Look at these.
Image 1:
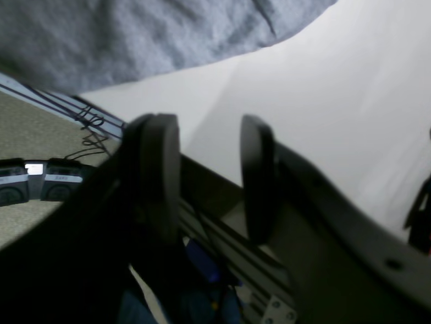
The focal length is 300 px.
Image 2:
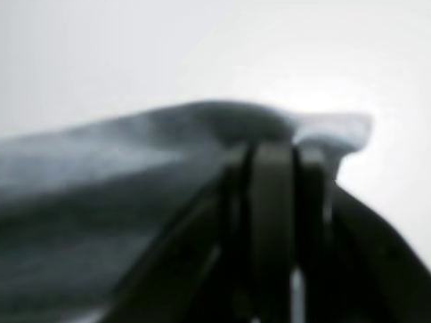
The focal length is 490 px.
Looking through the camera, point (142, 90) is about 22.5 cm away.
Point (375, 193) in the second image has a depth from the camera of 28.1 cm.
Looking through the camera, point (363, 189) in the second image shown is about 27.6 cm away.
